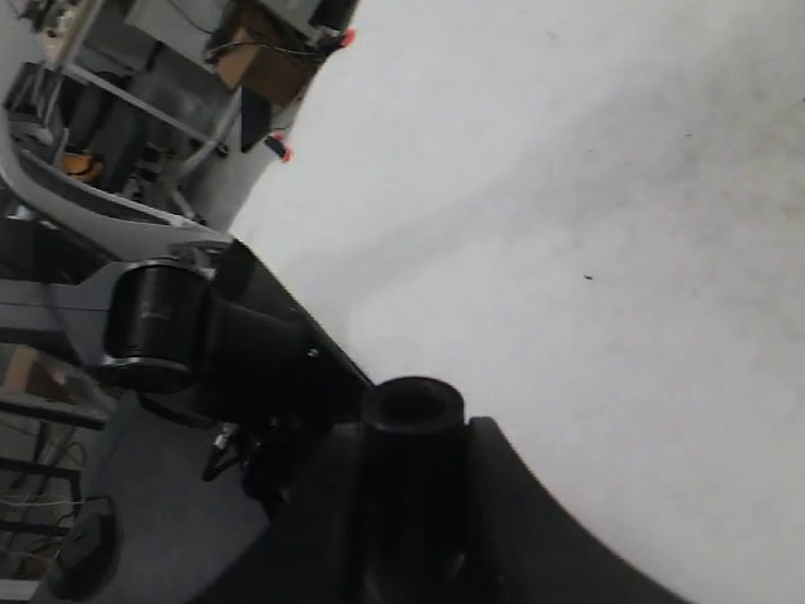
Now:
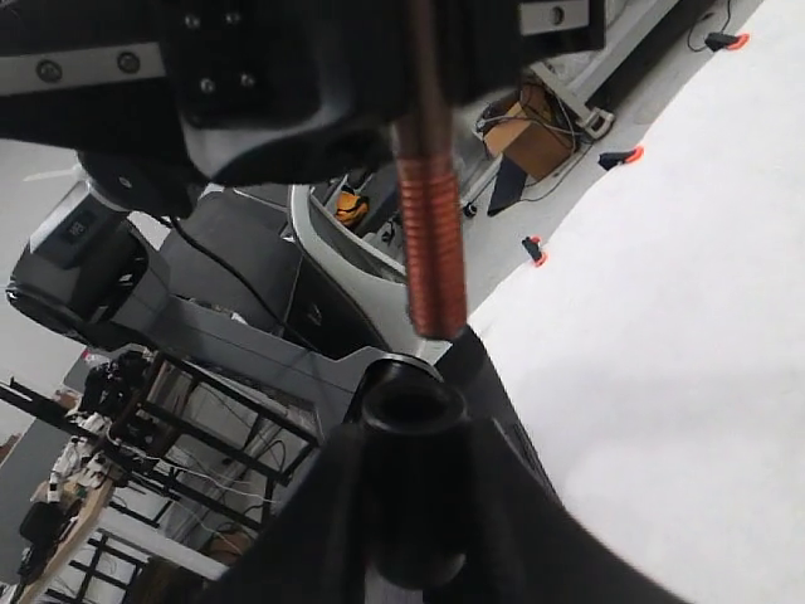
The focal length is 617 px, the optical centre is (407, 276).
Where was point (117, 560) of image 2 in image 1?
out of view
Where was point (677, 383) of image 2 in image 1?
[417, 221]
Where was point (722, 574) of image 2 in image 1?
[474, 355]
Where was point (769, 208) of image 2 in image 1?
[460, 53]
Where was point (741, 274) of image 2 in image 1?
[449, 115]
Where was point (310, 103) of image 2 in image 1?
moved
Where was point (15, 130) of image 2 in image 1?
moved
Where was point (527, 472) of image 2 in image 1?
on the gripper
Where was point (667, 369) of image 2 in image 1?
[407, 213]
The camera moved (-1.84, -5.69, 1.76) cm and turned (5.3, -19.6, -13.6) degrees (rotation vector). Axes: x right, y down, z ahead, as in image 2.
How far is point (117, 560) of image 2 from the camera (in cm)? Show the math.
In image 1: out of view, so can't triangulate
Estimated depth: about 386.0 cm
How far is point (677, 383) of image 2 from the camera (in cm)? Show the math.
In image 1: (417, 221)
Lens distortion: small
Corrected for the turn = (417, 221) rotated by (-5.3, 19.6, 13.6) degrees = (643, 307)
Parallax in y = 307 - 383 = -76 px
Pixels from centre = 307 - 276 = 31 px
Depth = (focal length * move down - pixels from centre * move ahead) / parallax = (617 * (-5.69) - 31 * 1.76) / (-76) = (-3510.73 - 54.56) / (-76) = -3565.29 / (-76) = 46.9 cm
